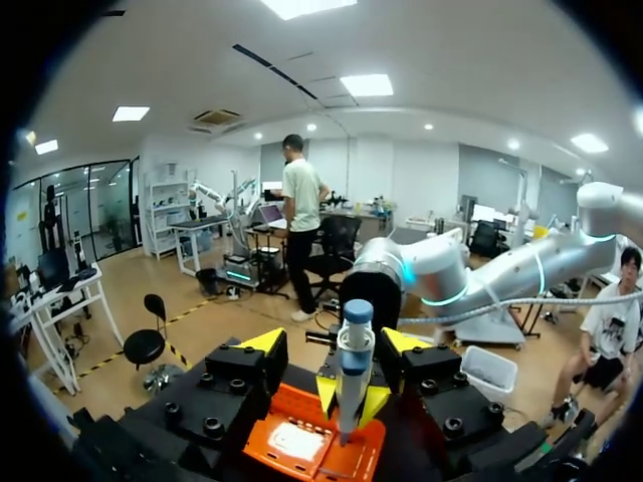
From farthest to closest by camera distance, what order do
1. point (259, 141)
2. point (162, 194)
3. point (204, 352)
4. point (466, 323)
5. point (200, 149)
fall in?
point (259, 141)
point (200, 149)
point (162, 194)
point (466, 323)
point (204, 352)

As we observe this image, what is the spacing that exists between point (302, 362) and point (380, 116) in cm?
377.5

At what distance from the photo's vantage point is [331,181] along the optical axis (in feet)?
16.740

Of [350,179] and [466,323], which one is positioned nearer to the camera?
[466,323]

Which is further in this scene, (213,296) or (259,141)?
(259,141)

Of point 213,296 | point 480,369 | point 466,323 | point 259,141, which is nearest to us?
point 480,369

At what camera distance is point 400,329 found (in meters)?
1.794

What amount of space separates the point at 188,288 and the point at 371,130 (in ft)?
14.605

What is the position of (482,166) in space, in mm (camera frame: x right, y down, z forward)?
(3471, -1951, 3713)

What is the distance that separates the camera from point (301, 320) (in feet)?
6.205

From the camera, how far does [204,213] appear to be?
429.2 centimetres

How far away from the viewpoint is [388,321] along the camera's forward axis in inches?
8.38

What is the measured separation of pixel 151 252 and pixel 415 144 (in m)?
6.259

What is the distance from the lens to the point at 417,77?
5.712ft

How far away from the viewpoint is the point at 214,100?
2.210 m

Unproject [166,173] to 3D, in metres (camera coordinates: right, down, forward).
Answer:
(-3.397, -1.603, 3.193)

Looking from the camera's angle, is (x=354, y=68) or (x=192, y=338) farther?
(x=354, y=68)

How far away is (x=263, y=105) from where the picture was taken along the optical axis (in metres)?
2.793

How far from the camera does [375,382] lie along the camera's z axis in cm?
15.9

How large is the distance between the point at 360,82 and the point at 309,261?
7.449 ft

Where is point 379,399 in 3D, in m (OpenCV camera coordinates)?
(0.040, 0.124, 0.144)

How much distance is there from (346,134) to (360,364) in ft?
17.000

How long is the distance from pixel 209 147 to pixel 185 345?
15.247ft
